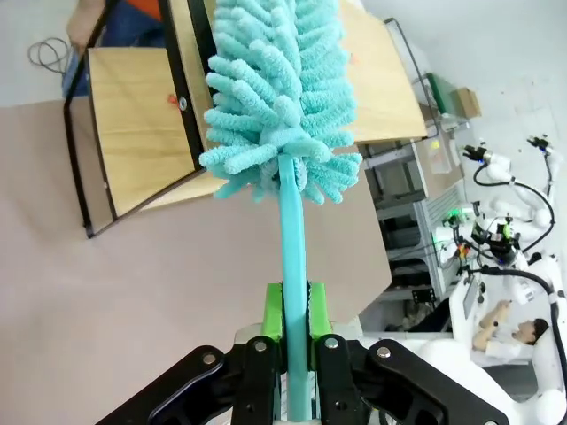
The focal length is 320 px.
Between the shelf seen at (134, 124) and the duster seen at (279, 98), which is nearer the lens?
Answer:
The duster
What distance separates the spot at (475, 60) from the camera?
Answer:
260.5 cm
At what distance from the camera does the spot at (511, 71) appear?
Answer:
238.3 cm
Can you tell how far the spot at (248, 146) is from the camera?
Answer:
13.4 cm
From the camera, how far is the spot at (137, 70)?
Answer:
31.4 cm
